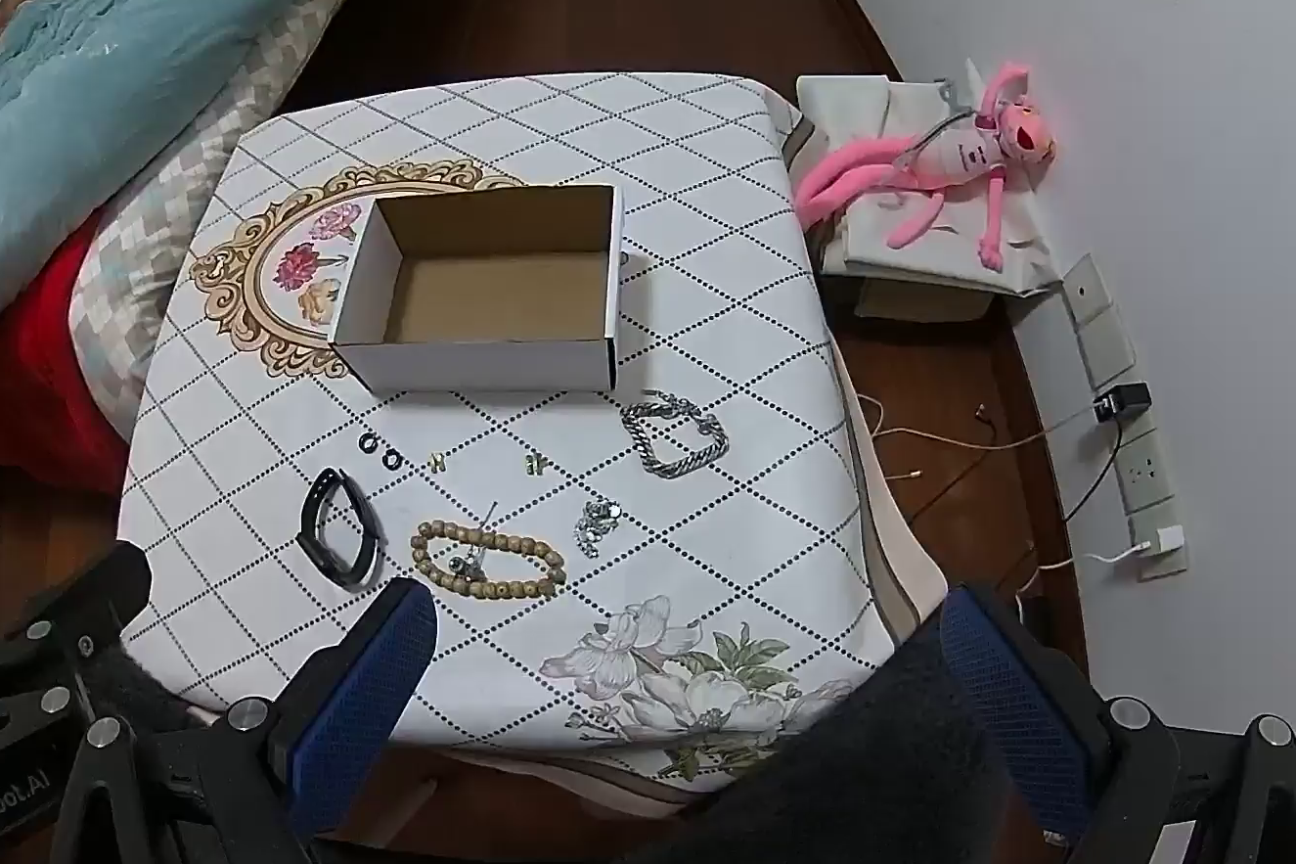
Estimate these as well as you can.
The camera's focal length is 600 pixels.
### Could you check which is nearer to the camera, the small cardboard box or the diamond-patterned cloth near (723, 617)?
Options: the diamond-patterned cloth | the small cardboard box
the diamond-patterned cloth

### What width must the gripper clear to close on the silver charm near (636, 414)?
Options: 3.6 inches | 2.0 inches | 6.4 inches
2.0 inches

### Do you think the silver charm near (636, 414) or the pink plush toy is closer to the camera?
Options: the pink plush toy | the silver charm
the silver charm

